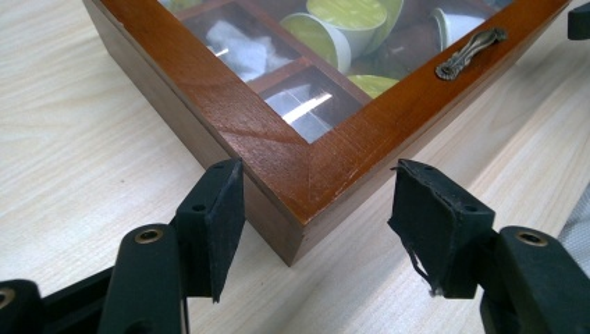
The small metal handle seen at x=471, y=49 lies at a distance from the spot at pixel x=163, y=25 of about 15 centimetres.
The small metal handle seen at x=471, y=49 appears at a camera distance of 15 centimetres.
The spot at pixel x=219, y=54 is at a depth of 15 centimetres.
